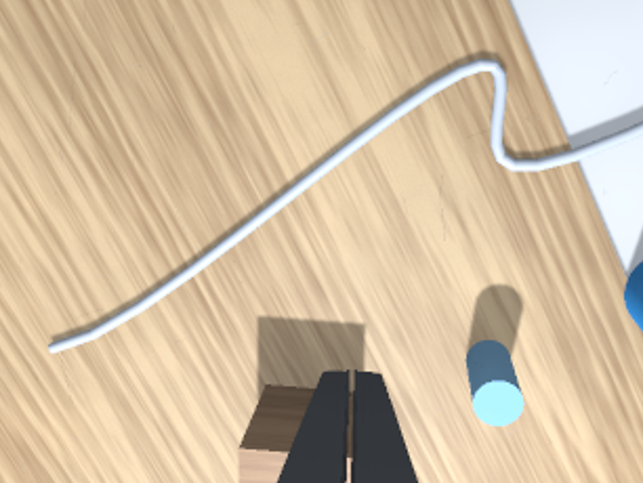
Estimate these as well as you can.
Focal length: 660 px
1. How far from the camera would you say the cap at pixel (494, 383) is in inches?
8.7 inches
2. dist the cap at pixel (494, 383) to point (496, 97) in inches?
3.8 inches
3. When you look at this photo, can you tell me which of the two, point (167, 229) or point (496, 97), is positioned farther away from the camera that took it?
Point (167, 229)
4. Distance, point (57, 326) to point (167, 229) in inches?
2.5 inches
5. Camera distance of point (19, 175) in inches?
10.0 inches
